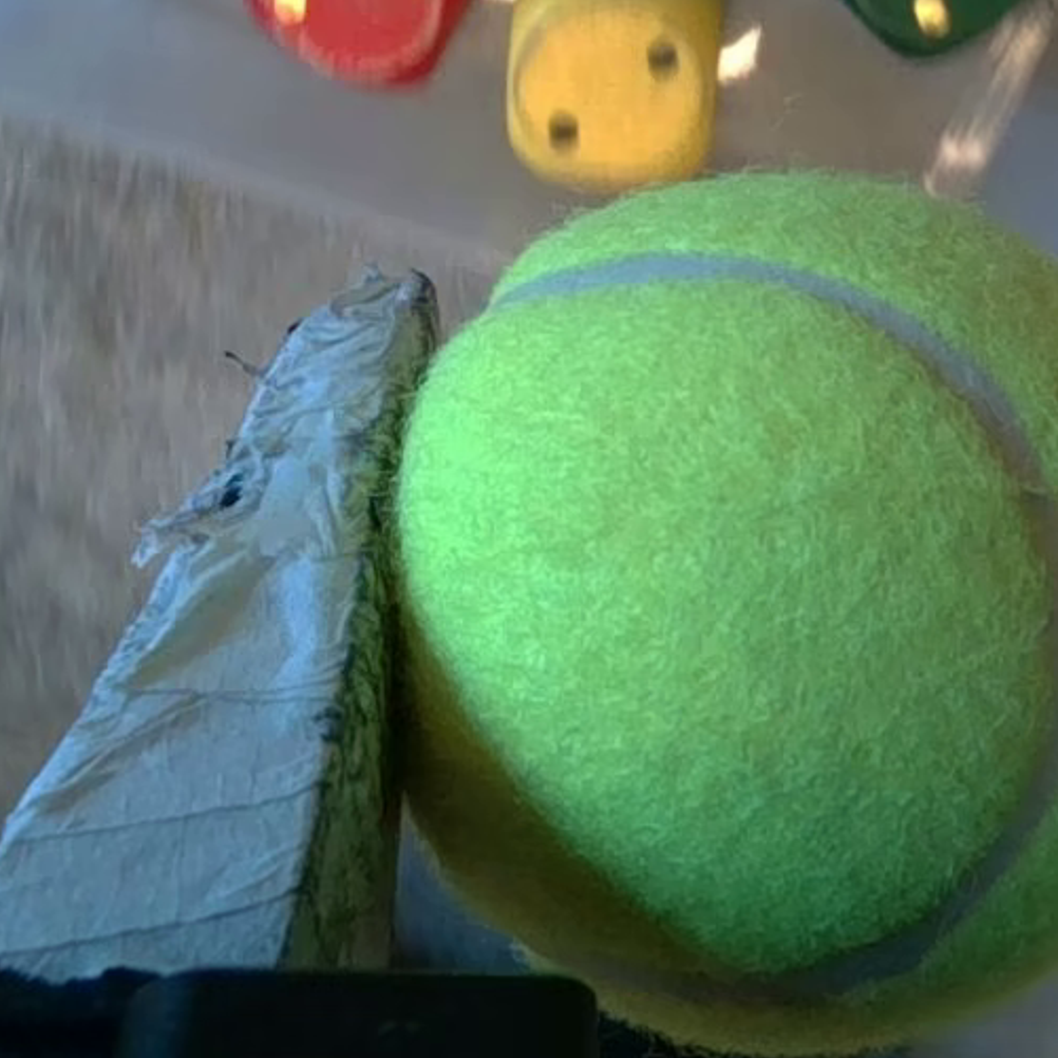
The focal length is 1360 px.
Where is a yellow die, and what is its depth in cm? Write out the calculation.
Position in the image: (615, 45)
Opposite edges: (509, 57), (717, 76)
Span in the image = sqrt((717 - 509)^2 + (76 - 57)^2) = 209 px
True span: about 5.0 cm
Distance from the camera = focal length * true span / span in the image = 1360 * 5.0 / 209 = 32.5 cm
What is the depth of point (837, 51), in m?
0.372
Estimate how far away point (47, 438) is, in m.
0.447
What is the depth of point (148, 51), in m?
0.348
